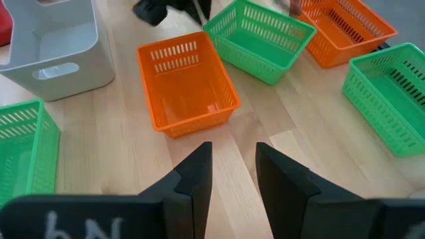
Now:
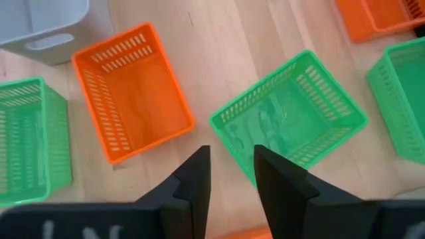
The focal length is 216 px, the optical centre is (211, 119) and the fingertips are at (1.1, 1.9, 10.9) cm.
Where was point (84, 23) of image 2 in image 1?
[92, 52]
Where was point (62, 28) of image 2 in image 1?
[70, 57]
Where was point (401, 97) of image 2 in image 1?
[378, 95]
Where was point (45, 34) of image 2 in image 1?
[54, 61]
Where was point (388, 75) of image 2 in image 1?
[359, 80]
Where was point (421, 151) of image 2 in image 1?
[419, 144]
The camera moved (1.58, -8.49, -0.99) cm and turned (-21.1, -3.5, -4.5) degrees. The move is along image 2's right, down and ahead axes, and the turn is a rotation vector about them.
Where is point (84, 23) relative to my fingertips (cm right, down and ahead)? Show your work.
In image 1: (92, 52)
Lens distortion: small
Corrected for the turn = (92, 52) rotated by (21.1, 3.5, 4.5) degrees = (95, -59)
Disparity in y = -59 - 23 = -82 px
Pixels from centre = -59 - 119 = -178 px
Depth = (focal length * move down - pixels from centre * move ahead) / disparity = (216 * (-8.49) - (-178) * (-0.99)) / (-82) = (-1833.84 - 176.22) / (-82) = -2010.06 / (-82) = 24.5 cm
Right of the camera ~ -14.6 cm
Down from the camera ~ -11.0 cm
From the fingertips = (right, down, depth) - fingertips = (-14.6, -11.0, 24.5) - (1.1, 1.9, 10.9) = (-15.7, -12.9, 13.6) cm
Between the fingers? no
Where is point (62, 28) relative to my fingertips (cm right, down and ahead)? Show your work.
In image 1: (70, 57)
Lens distortion: small
Corrected for the turn = (70, 57) rotated by (21.1, 3.5, 4.5) degrees = (71, -53)
Disparity in y = -53 - 28 = -81 px
Pixels from centre = -53 - 119 = -172 px
Depth = (focal length * move down - pixels from centre * move ahead) / disparity = (216 * (-8.49) - (-172) * (-0.99)) / (-81) = (-1833.84 - 170.28) / (-81) = -2004.12 / (-81) = 24.7 cm
Right of the camera ~ -17.3 cm
Down from the camera ~ -10.5 cm
From the fingertips = (right, down, depth) - fingertips = (-17.3, -10.5, 24.7) - (1.1, 1.9, 10.9) = (-18.4, -12.4, 13.8) cm
Between the fingers? no
